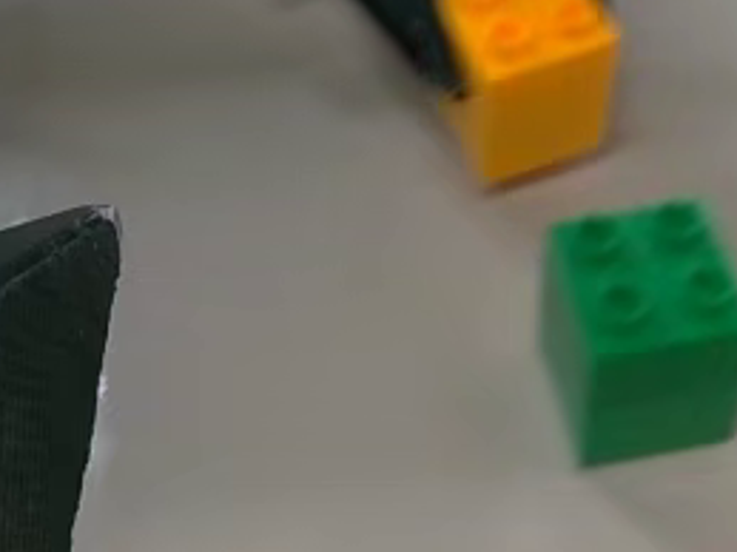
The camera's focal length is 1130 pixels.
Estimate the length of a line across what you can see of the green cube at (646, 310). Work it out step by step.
Actual size ≈ 4.4 cm
Endpoints: (629, 214), (671, 447)
Apparent size = √((671 − 629)² + (447 − 214)²) = 237 px
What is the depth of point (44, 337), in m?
0.081
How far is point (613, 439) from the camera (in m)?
0.200
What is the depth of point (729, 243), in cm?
24.2
